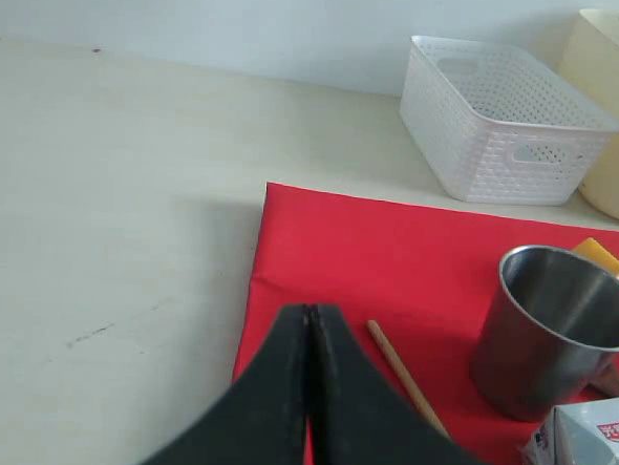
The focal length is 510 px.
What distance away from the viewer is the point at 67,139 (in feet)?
1.568

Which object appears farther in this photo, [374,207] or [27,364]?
[374,207]

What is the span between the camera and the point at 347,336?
0.100m

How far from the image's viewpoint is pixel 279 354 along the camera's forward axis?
93 mm

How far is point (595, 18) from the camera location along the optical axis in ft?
1.938

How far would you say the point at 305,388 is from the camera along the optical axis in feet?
0.314

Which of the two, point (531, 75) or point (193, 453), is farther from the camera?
point (531, 75)

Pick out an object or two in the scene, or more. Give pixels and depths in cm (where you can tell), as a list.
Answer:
- cup [556,329]
- chopstick [404,374]: 31.9 cm

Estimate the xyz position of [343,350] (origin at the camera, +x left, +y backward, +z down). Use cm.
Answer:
(-0.6, -9.4, 2.1)

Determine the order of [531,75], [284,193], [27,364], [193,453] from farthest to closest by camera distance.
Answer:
[531,75], [284,193], [27,364], [193,453]

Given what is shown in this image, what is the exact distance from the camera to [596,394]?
332 millimetres

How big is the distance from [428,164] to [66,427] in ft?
1.314

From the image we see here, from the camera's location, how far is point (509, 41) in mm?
620

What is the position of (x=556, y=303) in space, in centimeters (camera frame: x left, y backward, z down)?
(-15.2, -32.4, 4.4)

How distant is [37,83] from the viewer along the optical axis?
0.553 meters

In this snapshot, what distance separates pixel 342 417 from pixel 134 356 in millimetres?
263

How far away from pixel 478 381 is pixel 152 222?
0.853 feet

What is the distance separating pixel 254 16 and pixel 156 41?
5.02 inches
